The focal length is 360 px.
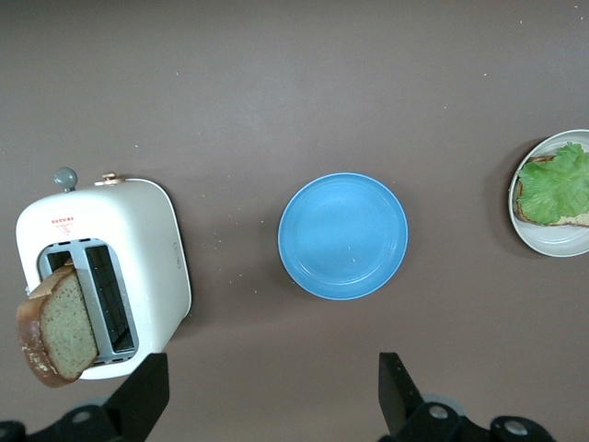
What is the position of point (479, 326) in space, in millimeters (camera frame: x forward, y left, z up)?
(604, -310, -174)

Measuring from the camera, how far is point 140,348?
40.9 cm

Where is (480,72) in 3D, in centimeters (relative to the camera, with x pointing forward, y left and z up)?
(52.7, -27.3, 22.7)

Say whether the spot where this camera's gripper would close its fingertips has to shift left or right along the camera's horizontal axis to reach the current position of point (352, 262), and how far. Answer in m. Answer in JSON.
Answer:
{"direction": "right", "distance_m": 0.098}

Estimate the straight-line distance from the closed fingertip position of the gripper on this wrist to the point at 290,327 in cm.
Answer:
43.7

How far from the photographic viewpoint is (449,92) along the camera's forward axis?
53.0 cm

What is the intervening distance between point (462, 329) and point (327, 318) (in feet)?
0.767

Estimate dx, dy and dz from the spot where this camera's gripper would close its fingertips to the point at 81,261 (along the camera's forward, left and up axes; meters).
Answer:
(0.228, 0.229, 0.021)

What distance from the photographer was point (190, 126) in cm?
52.1

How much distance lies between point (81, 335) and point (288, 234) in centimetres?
29.4

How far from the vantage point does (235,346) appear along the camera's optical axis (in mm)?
590

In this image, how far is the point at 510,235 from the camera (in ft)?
1.891

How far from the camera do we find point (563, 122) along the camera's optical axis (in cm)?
54.7

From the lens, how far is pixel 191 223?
0.547 m

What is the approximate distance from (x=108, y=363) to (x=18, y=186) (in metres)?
0.310

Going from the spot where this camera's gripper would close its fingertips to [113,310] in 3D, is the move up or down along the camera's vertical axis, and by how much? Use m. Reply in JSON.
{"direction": "down", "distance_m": 0.043}

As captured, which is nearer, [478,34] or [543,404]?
[478,34]

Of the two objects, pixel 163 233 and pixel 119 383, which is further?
pixel 119 383

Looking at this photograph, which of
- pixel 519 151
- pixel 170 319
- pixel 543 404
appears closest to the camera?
pixel 170 319

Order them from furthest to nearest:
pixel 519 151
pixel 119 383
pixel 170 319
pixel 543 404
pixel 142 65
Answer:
pixel 543 404 → pixel 119 383 → pixel 519 151 → pixel 142 65 → pixel 170 319

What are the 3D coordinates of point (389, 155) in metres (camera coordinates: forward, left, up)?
(0.543, -0.141, 0.106)

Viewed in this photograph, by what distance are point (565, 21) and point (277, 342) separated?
0.654 metres

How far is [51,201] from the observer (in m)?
0.380

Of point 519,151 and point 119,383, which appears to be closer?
point 519,151

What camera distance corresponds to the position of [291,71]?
0.514 m

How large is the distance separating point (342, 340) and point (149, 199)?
0.376 meters

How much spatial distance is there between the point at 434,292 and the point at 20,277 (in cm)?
66.0
